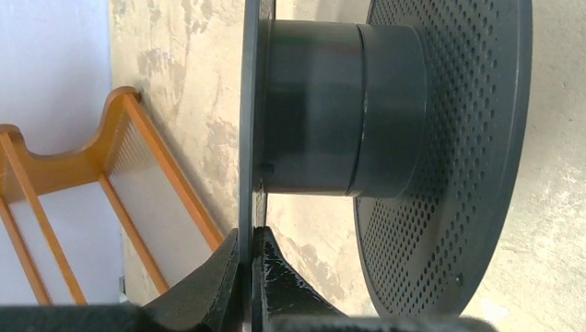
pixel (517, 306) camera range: 26 centimetres
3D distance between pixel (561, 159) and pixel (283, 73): 17 centimetres
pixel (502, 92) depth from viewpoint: 11 centimetres
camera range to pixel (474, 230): 12 centimetres
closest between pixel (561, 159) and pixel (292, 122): Pixel (292, 122)
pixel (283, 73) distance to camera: 14 centimetres
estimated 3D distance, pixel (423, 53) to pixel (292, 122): 6 centimetres
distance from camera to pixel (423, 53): 15 centimetres
